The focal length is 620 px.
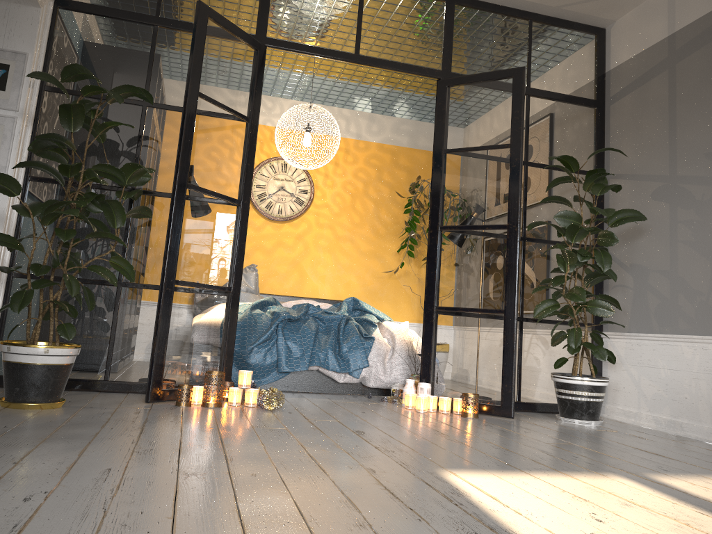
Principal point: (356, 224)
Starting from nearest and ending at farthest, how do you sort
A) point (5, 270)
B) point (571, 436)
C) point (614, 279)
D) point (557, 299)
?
1. point (5, 270)
2. point (571, 436)
3. point (614, 279)
4. point (557, 299)

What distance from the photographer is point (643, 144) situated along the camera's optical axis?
14.2 feet

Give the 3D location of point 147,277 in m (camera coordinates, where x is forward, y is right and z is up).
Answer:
(3.77, -1.28, -0.32)

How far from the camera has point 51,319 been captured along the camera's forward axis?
3.03 m

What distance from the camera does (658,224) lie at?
411cm

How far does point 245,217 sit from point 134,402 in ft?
4.22

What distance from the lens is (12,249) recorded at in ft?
10.2

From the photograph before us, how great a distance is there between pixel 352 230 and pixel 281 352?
9.28 ft

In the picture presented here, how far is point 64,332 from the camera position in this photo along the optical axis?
9.80 ft

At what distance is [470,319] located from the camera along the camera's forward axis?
13.3ft

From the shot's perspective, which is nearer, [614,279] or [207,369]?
[207,369]

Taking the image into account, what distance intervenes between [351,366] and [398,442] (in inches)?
64.4

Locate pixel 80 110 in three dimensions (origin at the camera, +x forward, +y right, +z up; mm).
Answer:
(3200, -1434, 597)

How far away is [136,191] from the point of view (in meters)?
3.56

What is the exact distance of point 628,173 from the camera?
4.46 meters

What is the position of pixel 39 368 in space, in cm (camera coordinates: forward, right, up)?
(285, -146, -66)

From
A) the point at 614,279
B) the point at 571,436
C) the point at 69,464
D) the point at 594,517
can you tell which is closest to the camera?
the point at 594,517

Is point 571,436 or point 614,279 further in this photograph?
point 614,279

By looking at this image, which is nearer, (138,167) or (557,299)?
(138,167)

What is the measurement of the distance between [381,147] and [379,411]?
13.1 ft

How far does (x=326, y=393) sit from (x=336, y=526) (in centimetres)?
300

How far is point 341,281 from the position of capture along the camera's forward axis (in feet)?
22.3

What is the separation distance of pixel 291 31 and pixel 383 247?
3263 mm
